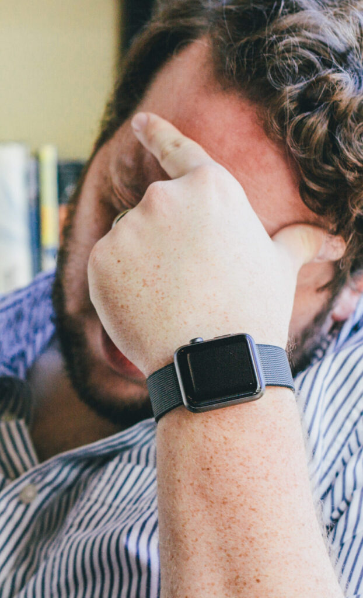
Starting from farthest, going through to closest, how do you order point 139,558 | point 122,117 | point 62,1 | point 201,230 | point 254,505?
point 62,1 > point 122,117 > point 139,558 > point 201,230 > point 254,505

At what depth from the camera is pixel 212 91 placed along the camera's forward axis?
2.58ft

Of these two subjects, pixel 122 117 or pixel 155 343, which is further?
pixel 122 117

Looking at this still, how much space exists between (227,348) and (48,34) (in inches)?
80.3

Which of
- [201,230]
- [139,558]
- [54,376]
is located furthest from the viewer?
[54,376]

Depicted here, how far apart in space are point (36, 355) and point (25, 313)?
0.42ft

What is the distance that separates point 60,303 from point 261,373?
2.05 ft

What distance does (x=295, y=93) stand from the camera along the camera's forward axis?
73 cm

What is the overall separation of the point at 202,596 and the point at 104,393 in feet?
1.78

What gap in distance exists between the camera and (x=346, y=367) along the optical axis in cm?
88

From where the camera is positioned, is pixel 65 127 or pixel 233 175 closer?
pixel 233 175

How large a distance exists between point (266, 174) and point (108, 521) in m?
0.66

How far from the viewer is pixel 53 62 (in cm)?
205

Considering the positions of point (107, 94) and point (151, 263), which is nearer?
point (151, 263)

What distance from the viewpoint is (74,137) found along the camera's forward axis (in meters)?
2.13

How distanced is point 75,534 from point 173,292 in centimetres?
52

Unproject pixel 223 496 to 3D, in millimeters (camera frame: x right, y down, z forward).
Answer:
(47, 221, 508)

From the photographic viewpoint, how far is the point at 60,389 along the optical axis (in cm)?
116

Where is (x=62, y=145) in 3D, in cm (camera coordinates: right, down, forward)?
(-56, -72, 213)

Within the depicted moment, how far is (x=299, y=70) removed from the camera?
29.7 inches

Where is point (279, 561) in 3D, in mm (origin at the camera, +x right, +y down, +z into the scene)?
(105, 281, 486)

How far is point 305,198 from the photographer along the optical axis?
0.73m

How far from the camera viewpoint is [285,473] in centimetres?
53
